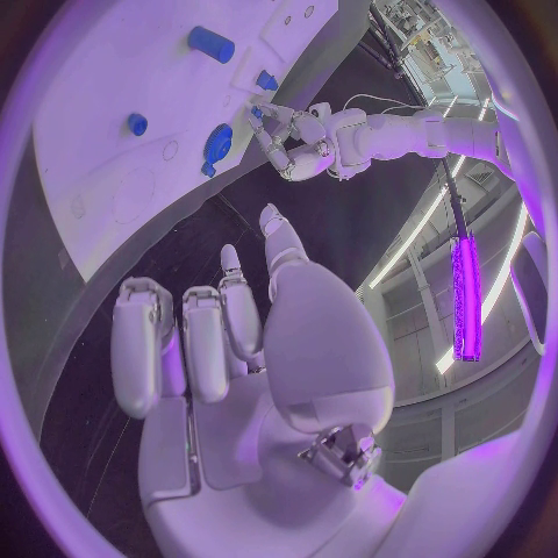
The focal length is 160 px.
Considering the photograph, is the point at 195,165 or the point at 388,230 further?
the point at 388,230

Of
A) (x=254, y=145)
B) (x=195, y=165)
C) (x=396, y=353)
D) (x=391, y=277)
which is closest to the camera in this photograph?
(x=195, y=165)

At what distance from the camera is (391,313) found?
7.885ft

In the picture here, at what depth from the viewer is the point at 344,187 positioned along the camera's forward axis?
744 millimetres

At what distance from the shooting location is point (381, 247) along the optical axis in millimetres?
922

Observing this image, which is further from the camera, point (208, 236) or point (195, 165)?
point (208, 236)

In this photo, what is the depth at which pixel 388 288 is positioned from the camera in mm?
2526

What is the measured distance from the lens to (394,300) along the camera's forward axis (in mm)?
2408

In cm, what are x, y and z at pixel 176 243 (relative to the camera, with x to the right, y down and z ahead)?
(-41.6, -12.3, 59.7)

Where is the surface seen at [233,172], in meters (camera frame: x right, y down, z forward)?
(-0.111, -0.237, 0.392)

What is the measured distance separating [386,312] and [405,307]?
1.185 ft

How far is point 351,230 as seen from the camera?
89.2cm

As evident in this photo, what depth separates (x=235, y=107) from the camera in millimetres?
194

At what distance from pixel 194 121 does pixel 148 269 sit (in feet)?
1.792

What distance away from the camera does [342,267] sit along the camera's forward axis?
3.453ft

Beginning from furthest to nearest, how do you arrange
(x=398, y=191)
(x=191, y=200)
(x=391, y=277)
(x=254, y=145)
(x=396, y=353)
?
1. (x=391, y=277)
2. (x=396, y=353)
3. (x=398, y=191)
4. (x=254, y=145)
5. (x=191, y=200)

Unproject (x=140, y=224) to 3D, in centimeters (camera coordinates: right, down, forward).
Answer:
(-19.6, -6.4, 17.8)

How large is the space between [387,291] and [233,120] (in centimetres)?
327.3

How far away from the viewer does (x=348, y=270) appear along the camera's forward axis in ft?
3.476

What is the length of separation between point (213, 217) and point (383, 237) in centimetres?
104.0

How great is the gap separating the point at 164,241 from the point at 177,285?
16.5 cm

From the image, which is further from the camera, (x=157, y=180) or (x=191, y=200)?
(x=191, y=200)
